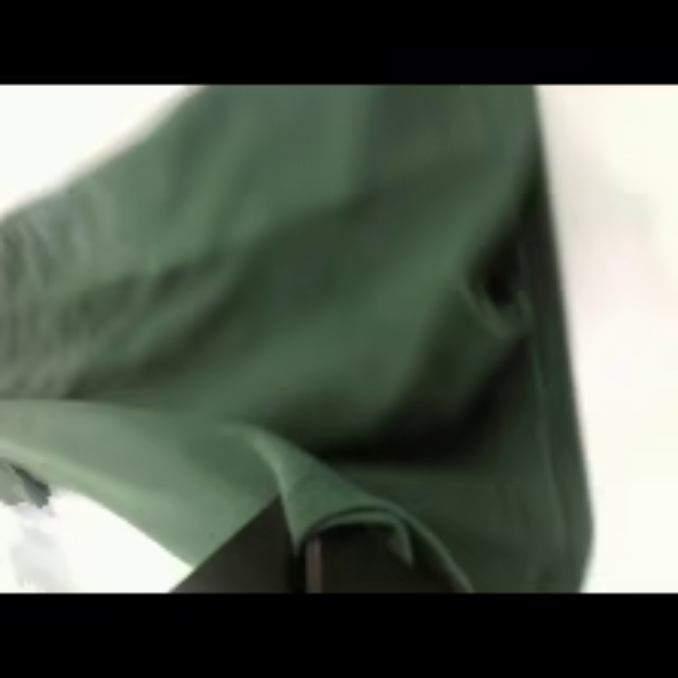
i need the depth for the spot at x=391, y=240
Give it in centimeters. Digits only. 23.8
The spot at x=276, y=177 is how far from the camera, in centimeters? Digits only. 26.3
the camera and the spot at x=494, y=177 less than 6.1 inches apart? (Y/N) N.
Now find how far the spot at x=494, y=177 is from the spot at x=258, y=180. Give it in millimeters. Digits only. 97
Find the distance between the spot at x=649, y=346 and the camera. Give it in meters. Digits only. 0.186
